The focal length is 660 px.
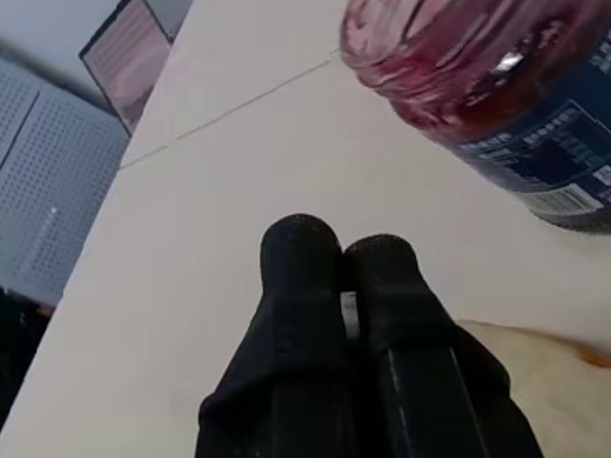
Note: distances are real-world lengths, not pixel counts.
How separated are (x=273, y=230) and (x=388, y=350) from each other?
37 mm

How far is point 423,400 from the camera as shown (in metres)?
0.065

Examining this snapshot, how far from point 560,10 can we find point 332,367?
0.297 feet

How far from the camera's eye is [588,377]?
0.146 m

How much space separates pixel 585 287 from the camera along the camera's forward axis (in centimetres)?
17.1

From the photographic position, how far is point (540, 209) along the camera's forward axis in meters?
0.166

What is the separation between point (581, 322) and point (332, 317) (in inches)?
4.45

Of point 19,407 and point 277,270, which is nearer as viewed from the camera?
point 277,270

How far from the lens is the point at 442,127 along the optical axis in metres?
0.143

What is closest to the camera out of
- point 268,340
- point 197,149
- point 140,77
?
point 268,340

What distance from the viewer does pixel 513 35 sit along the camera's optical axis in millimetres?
124

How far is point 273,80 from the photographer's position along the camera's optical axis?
16.63 inches

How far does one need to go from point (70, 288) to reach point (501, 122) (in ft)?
1.802

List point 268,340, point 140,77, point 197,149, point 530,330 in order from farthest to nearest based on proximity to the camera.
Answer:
point 140,77, point 197,149, point 530,330, point 268,340

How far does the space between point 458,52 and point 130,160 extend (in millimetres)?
553

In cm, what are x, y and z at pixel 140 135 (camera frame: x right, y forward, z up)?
(-16.7, 65.7, 9.5)

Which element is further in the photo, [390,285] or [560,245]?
[560,245]

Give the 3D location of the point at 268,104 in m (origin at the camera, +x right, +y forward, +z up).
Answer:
(-0.023, 0.410, 0.078)

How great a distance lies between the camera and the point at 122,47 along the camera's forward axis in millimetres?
1046

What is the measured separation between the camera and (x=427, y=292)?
0.082 meters

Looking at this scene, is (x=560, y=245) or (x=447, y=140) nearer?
(x=447, y=140)

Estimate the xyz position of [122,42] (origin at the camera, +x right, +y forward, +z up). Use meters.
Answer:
(-0.295, 1.037, 0.301)

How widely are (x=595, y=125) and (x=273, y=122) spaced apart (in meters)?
0.269
